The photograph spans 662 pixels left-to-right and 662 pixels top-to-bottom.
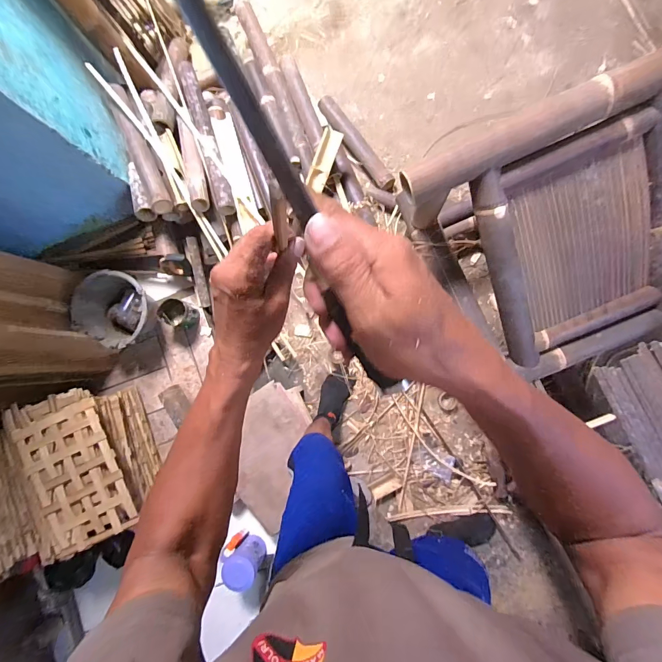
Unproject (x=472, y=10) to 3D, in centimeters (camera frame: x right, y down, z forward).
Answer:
(53.1, -120.2, 135.2)

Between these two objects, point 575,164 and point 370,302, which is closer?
point 370,302

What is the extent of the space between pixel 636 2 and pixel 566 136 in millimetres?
1081

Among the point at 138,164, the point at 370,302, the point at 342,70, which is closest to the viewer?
the point at 370,302

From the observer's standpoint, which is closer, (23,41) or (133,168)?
(23,41)

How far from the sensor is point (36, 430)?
1031 mm

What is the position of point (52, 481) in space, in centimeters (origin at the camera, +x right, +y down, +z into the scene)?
(-79.8, 43.0, 103.3)

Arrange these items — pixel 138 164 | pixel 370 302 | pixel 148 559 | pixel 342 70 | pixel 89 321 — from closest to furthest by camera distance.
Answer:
pixel 370 302 < pixel 148 559 < pixel 138 164 < pixel 89 321 < pixel 342 70

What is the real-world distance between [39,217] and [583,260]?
1.636 metres

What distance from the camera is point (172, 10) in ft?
4.577

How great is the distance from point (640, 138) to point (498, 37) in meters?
0.930

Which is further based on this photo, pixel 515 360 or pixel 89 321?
pixel 89 321

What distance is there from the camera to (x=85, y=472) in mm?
1027

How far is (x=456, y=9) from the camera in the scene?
4.459 feet

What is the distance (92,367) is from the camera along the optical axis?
1.283 meters

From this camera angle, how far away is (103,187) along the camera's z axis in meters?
1.275

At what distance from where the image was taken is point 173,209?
1179 millimetres

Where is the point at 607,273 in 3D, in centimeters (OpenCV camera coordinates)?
(64.7, -13.5, 84.4)

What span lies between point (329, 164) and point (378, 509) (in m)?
1.195

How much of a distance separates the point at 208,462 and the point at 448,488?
1113 millimetres

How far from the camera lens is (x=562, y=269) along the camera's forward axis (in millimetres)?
832

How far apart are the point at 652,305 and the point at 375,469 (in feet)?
3.017

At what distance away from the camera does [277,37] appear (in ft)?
4.738
